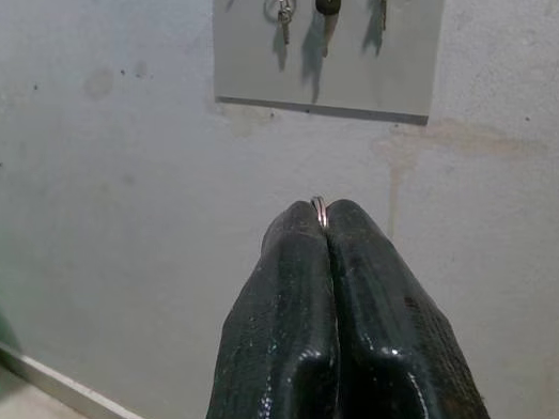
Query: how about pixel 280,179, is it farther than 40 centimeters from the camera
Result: yes
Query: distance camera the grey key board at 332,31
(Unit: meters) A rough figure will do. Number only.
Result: 0.48
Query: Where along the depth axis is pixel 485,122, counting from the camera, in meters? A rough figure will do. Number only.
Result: 0.44
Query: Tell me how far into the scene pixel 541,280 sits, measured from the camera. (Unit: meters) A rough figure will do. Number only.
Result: 0.47
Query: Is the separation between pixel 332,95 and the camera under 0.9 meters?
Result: yes
